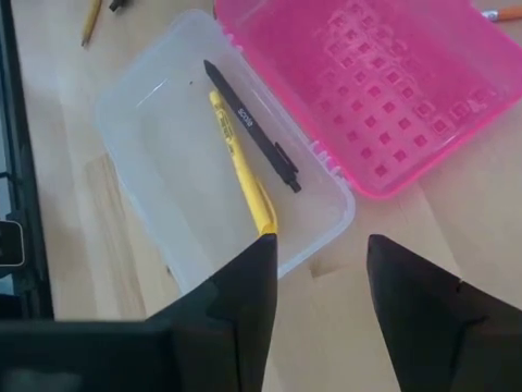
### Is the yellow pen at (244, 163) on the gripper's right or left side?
left

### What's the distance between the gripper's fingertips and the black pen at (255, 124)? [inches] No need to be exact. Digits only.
7

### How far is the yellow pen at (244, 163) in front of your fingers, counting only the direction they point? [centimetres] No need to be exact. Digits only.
16

